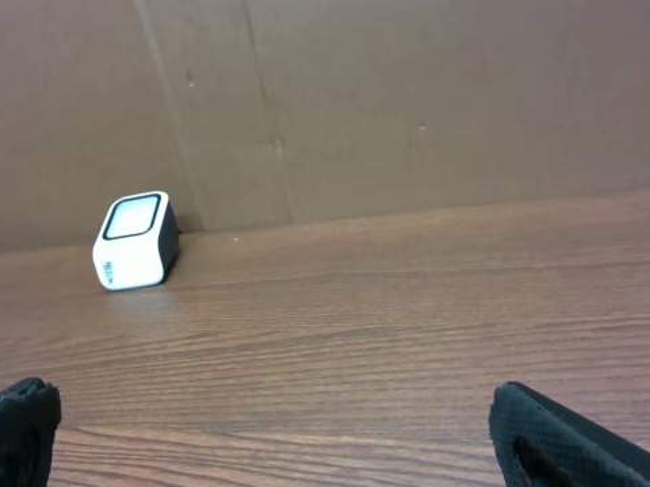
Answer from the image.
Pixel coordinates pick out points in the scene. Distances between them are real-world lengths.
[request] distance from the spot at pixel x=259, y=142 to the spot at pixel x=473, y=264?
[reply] Around 32.6 centimeters
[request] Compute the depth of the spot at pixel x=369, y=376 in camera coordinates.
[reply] Around 35.6 centimeters
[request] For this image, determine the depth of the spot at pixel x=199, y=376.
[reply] Around 38.3 centimeters
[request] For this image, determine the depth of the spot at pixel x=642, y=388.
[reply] Around 31.4 centimeters
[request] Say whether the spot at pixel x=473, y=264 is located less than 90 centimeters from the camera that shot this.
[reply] Yes
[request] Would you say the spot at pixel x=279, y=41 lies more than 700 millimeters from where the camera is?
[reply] No
